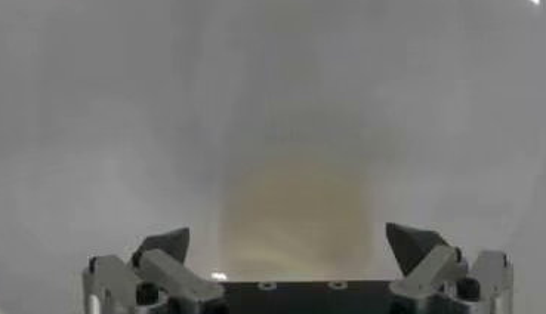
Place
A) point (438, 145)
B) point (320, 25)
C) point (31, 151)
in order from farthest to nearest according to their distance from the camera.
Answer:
1. point (438, 145)
2. point (320, 25)
3. point (31, 151)

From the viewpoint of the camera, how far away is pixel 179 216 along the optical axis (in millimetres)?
248

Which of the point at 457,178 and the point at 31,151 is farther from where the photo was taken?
the point at 457,178

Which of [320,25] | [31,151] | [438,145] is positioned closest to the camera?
[31,151]

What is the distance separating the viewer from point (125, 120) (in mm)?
231

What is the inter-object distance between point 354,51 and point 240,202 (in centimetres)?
10.0

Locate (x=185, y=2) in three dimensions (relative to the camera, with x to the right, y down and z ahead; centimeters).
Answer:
(-4.2, -7.4, 22.9)

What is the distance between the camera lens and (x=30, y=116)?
21.7cm

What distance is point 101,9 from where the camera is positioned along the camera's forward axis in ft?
0.713

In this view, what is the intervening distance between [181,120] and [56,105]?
0.187 feet

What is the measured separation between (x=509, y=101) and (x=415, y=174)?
0.070 m

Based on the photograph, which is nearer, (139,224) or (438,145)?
(139,224)

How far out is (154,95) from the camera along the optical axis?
23.3 cm

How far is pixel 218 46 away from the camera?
23.8 cm

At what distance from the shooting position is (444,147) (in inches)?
11.17

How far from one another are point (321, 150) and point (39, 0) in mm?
154

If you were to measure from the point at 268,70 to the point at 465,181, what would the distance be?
0.137 meters

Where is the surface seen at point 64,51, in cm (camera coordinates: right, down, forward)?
(-9.4, -4.8, 21.6)

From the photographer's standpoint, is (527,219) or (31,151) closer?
(31,151)

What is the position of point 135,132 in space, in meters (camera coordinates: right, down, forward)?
(-0.066, -0.012, 0.233)

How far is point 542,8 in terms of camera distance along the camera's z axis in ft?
0.950

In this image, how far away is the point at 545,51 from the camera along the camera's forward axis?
0.296m

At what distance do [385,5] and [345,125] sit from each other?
68mm
